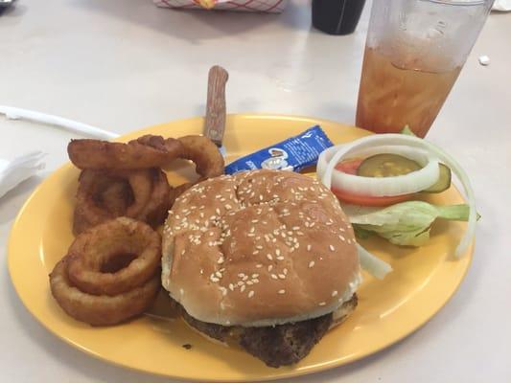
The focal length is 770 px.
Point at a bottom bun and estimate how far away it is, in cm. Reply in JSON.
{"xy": [275, 336], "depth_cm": 43.5}
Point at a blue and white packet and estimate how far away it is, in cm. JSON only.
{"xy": [286, 153], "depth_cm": 58.1}
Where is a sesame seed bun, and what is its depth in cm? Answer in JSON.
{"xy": [260, 250], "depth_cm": 45.3}
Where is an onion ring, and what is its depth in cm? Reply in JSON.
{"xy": [124, 153], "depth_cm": 52.2}
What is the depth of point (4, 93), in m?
0.675
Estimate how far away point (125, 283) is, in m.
0.458
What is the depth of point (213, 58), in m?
0.751
